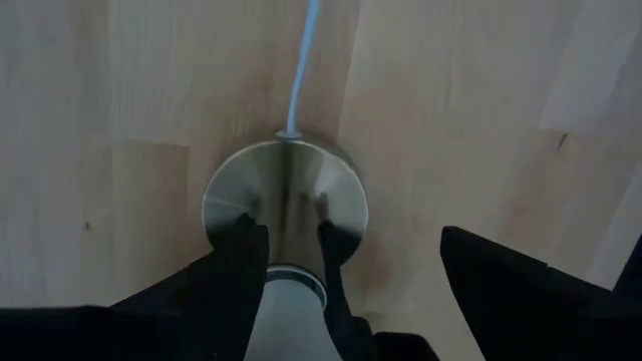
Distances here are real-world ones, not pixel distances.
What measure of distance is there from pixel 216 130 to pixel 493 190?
0.615 ft

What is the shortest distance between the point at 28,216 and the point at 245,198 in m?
0.142

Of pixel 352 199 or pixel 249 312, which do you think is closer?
pixel 249 312

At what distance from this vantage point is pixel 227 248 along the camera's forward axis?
8.5cm

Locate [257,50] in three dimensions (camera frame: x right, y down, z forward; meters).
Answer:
(-0.037, -0.074, 0.184)

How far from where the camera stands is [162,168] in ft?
0.658

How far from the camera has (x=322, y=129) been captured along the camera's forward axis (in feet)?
0.662

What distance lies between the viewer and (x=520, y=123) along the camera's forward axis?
211 millimetres

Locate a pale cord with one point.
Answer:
[302, 60]

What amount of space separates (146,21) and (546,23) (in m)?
0.229

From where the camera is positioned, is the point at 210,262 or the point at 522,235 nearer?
the point at 210,262

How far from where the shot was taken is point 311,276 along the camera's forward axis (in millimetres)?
171

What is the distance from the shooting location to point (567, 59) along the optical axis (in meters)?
0.201

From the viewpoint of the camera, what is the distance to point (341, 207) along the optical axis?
195mm

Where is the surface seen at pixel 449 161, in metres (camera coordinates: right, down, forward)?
(0.084, -0.013, 0.215)

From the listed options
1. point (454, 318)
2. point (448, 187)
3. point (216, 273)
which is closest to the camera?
point (216, 273)

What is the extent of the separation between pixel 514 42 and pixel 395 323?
0.212 metres

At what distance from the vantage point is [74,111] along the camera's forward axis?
0.186 m
